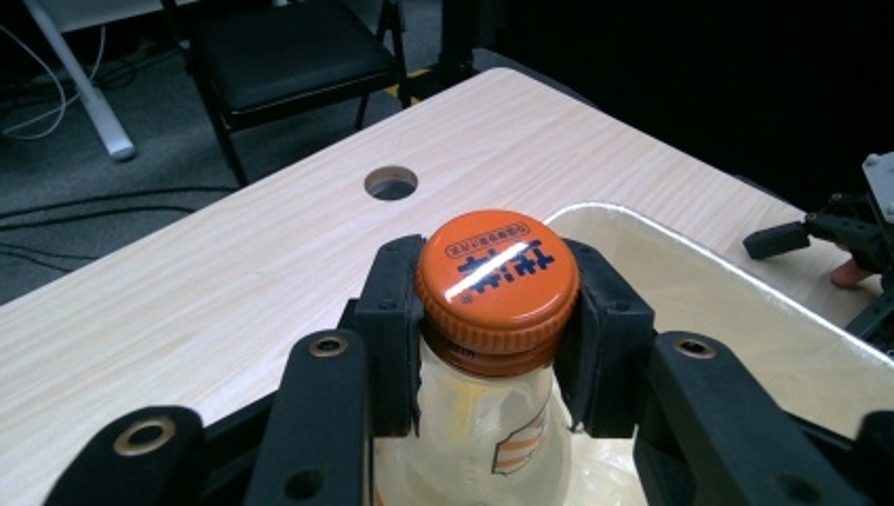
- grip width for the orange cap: 2.9 cm
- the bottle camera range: 9.6 cm
